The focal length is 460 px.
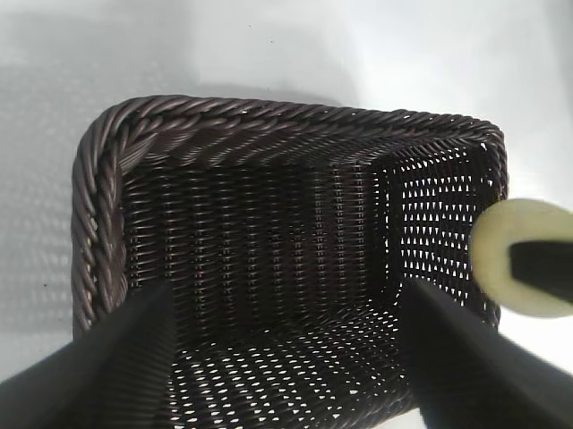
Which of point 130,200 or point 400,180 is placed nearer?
point 130,200

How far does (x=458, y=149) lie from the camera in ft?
1.038

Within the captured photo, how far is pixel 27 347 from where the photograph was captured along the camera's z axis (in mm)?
263

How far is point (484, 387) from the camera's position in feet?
0.263

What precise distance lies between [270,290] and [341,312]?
65mm

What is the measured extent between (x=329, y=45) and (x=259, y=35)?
0.062 meters

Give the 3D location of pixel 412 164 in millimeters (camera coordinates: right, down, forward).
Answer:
(91, -28, 351)

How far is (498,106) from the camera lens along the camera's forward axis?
1.585 feet

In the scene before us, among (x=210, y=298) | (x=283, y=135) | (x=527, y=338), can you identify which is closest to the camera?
(x=283, y=135)

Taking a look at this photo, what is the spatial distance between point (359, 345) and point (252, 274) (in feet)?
0.295

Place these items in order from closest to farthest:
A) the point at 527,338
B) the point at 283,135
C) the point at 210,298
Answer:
the point at 283,135, the point at 210,298, the point at 527,338

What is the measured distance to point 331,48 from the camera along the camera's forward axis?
36.2 cm

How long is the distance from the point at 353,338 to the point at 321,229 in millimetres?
82

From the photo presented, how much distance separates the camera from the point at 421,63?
41.7 cm

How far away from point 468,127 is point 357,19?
14.4cm

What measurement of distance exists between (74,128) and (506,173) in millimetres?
273

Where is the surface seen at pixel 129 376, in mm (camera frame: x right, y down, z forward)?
(-32, 34, 92)

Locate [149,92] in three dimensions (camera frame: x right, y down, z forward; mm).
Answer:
(-88, -69, 289)

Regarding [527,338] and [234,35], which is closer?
[234,35]

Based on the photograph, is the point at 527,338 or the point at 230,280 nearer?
the point at 230,280

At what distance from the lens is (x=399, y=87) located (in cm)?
40.5

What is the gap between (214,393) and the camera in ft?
0.889

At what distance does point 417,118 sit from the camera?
267 millimetres
